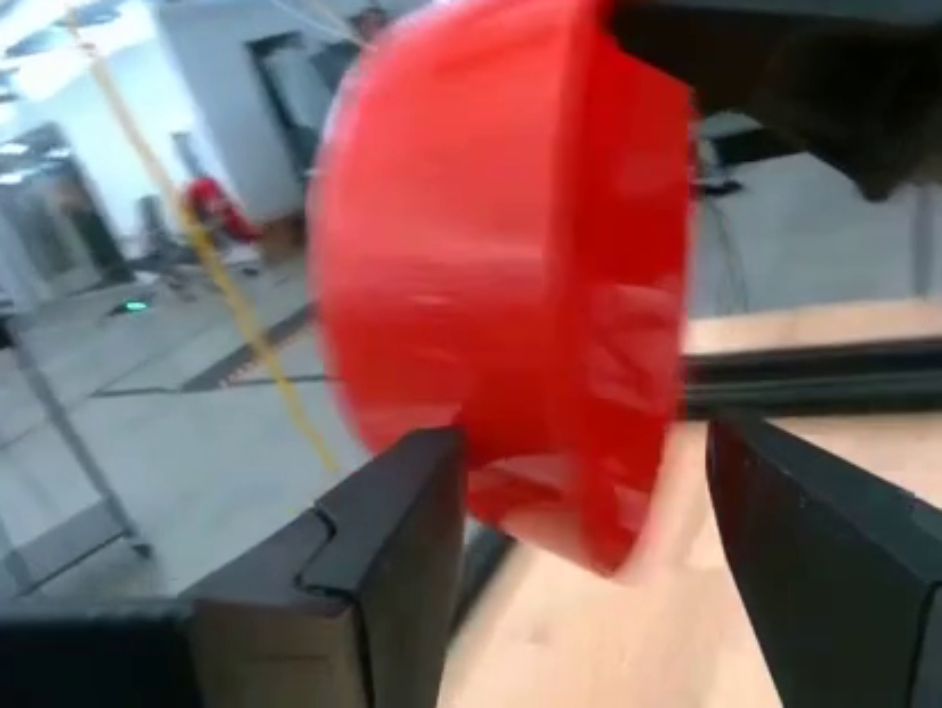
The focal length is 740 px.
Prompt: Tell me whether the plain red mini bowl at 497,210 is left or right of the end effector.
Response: Left.

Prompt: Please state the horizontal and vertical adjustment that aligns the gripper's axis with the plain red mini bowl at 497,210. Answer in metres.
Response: Left by 0.01 m, up by 0.03 m.

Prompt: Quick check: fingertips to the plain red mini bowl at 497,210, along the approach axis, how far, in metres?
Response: About 0.02 m.

